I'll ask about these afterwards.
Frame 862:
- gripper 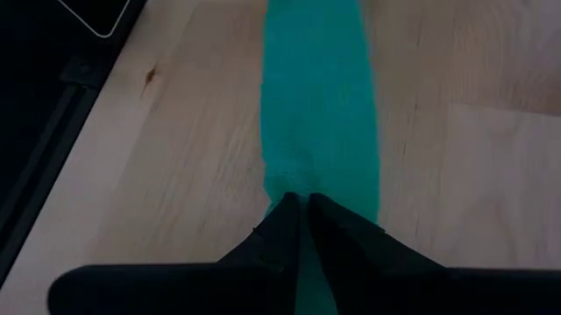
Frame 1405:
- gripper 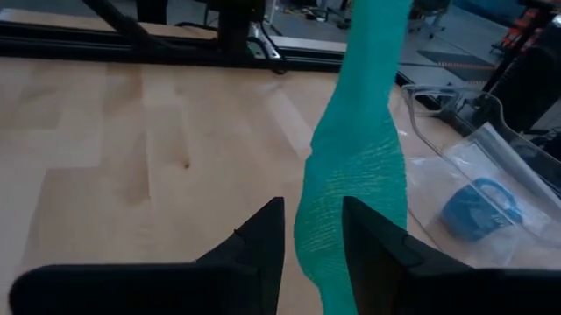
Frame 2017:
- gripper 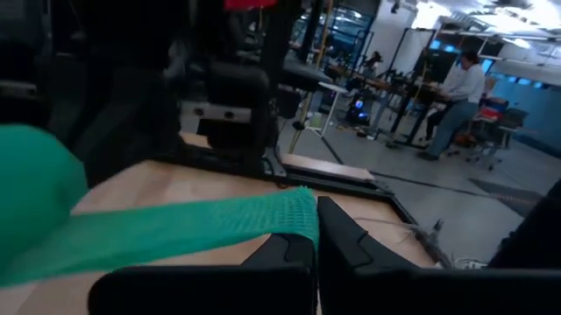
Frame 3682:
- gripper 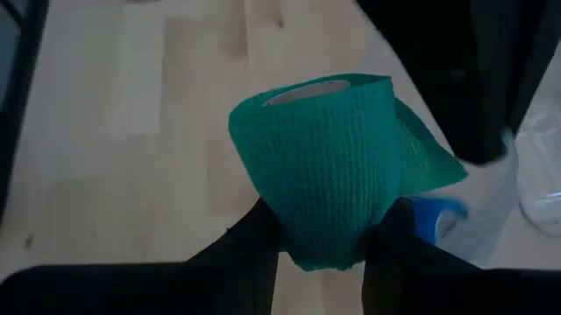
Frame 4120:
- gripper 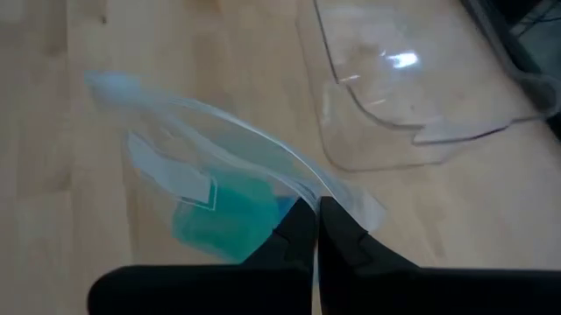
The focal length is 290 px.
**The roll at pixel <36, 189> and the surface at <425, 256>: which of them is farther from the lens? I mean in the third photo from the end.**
Farther: the surface at <425, 256>

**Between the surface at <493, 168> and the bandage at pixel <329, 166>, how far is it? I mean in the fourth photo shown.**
Close to 10.6 in.

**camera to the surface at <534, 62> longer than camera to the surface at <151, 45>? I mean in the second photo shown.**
yes

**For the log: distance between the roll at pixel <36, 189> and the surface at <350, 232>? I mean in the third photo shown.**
The distance is about 4.9 in.

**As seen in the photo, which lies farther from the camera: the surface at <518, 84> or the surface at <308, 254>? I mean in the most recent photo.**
Farther: the surface at <518, 84>

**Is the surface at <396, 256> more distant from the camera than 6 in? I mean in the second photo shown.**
no

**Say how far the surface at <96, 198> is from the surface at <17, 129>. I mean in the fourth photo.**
My estimate is 3.9 in.

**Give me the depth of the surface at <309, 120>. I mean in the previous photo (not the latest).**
It's about 3.0 in away.

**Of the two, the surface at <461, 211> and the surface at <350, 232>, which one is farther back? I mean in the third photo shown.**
The surface at <461, 211> is further away.

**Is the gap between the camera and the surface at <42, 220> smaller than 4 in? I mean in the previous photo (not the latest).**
no

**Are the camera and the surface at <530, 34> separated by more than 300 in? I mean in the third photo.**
no

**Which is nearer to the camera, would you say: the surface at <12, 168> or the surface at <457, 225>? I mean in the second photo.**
The surface at <12, 168> is nearer.

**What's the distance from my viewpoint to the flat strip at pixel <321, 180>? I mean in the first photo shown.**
Depth: 4.0 in.

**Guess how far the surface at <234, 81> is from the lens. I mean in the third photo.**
Roughly 7.1 in.

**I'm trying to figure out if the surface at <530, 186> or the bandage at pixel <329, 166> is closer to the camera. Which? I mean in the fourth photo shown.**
Closer: the bandage at pixel <329, 166>

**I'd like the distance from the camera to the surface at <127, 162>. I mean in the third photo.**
I'd estimate 6.4 in.

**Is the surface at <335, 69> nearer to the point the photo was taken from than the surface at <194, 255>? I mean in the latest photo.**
no

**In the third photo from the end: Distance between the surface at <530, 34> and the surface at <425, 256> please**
Estimated: 228.4 in.

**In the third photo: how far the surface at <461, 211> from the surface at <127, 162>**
Roughly 140.3 in in a straight line.

